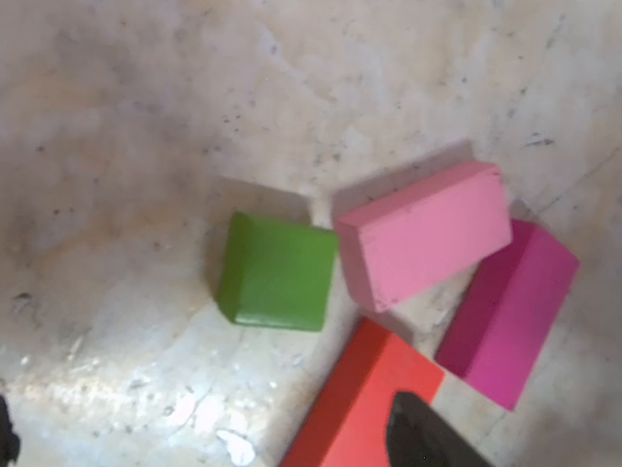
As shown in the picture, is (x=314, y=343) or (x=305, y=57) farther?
(x=314, y=343)

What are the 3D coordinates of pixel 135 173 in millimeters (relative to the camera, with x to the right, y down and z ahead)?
(-50, -16, 122)

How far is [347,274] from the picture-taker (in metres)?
0.166

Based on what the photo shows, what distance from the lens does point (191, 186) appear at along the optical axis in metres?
0.132

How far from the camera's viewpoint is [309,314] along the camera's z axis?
0.145m

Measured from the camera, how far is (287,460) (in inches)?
6.55

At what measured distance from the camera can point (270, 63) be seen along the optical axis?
13.8 centimetres

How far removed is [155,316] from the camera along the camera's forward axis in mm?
134

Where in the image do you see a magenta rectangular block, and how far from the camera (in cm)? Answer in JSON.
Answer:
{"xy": [508, 315], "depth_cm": 19.1}

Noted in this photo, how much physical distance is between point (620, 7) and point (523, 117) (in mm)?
69

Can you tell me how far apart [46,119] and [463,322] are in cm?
16.3

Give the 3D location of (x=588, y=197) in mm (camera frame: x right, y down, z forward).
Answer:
(113, -17, 228)

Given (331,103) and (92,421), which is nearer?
(92,421)

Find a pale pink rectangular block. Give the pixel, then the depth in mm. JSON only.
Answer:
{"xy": [421, 235], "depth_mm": 162}

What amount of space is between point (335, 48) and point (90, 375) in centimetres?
12.3

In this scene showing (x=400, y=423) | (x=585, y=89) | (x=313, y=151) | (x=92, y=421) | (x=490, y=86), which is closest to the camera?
(x=400, y=423)

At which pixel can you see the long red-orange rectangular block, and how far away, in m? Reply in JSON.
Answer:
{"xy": [347, 433], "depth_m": 0.160}

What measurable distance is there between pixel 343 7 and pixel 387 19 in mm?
18

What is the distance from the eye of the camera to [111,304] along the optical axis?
12.6 centimetres

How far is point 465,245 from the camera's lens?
17.4 centimetres
